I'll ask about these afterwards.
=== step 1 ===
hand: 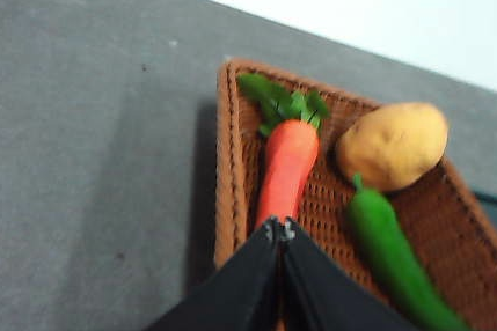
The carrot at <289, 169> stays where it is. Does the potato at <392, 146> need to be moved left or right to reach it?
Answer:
left
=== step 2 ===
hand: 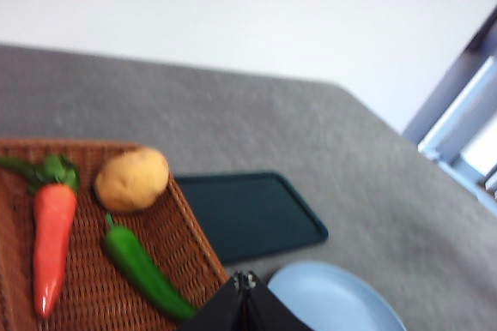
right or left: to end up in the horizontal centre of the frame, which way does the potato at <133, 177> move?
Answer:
right
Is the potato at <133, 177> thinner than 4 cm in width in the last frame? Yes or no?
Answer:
no
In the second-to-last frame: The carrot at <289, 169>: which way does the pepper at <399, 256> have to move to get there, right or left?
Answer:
left
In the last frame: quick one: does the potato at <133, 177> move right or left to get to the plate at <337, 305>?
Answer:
right
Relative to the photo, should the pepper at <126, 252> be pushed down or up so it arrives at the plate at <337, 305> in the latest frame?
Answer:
down
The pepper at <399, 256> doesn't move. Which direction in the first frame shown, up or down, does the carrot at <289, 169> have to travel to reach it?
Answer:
down
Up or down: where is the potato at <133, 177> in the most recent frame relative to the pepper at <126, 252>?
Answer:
up
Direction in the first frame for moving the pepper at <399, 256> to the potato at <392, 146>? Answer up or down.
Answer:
up
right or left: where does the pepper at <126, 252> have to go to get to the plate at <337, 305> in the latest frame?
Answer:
right
